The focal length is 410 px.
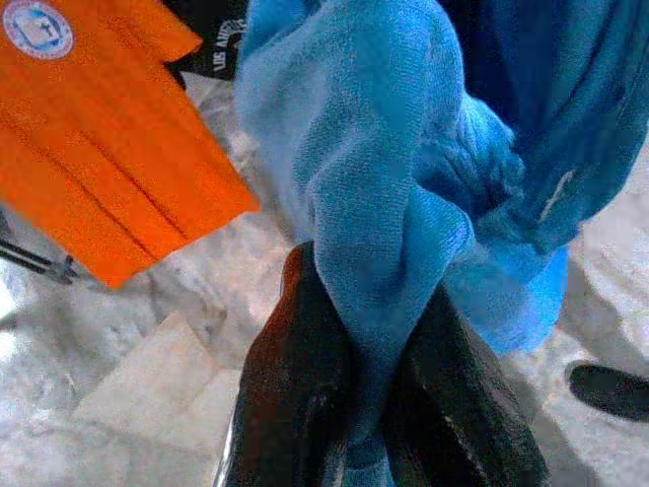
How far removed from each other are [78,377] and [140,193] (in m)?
0.482

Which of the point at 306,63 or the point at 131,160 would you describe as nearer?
the point at 306,63

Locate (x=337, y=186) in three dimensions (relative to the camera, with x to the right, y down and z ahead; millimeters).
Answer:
(1, -9, 64)

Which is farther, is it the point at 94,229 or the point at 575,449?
the point at 94,229

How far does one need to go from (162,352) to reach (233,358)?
0.178m

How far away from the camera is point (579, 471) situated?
24.00 inches

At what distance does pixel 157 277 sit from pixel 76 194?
0.304m

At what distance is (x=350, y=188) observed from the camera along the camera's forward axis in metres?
0.063

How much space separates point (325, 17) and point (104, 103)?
717 mm

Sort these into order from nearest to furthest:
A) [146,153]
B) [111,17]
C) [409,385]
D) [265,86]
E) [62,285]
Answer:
[409,385], [265,86], [111,17], [146,153], [62,285]

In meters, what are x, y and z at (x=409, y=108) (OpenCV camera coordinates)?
(0.013, -0.021, 0.064)

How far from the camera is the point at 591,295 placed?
2.329ft

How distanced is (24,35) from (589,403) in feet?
3.260

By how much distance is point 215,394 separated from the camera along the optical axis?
80.1 centimetres

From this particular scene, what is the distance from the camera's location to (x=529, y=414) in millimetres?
659

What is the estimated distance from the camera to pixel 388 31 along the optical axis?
64 millimetres

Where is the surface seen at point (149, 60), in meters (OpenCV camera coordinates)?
(-0.289, -0.294, 0.661)

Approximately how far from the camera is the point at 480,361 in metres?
0.061

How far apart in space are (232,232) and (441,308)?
92.0cm

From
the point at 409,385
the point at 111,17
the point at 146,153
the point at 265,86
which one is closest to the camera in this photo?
the point at 409,385

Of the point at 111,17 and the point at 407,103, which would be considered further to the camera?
the point at 111,17

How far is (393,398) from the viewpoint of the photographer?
6.6cm

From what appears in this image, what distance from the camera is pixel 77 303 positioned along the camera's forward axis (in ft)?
3.356
